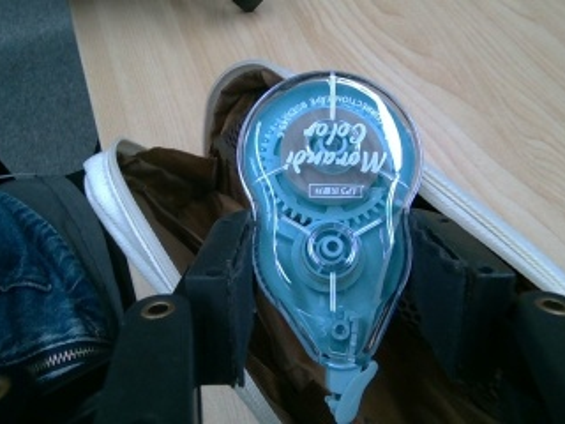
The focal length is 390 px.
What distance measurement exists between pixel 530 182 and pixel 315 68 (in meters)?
0.172

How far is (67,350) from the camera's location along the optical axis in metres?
0.221

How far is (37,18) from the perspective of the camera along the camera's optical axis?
4.249 ft

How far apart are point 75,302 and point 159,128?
0.129 m

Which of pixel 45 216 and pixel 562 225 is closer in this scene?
pixel 562 225

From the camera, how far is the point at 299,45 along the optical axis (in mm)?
306

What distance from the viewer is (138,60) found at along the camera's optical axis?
30.8cm

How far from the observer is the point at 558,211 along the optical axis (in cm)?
23.2

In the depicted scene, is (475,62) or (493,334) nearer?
(493,334)

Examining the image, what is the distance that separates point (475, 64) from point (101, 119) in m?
0.283

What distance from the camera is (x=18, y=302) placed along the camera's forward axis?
232mm

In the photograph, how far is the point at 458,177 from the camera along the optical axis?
0.246 m

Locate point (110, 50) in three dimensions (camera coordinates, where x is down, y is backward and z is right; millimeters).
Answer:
(-131, -315, -139)

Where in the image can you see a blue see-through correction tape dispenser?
[329,219]

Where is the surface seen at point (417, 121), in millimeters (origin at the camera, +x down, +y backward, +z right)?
(-64, -267, 96)

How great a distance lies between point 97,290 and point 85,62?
180 millimetres

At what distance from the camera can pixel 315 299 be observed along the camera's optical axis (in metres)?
0.088

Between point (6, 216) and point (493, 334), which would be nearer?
point (493, 334)
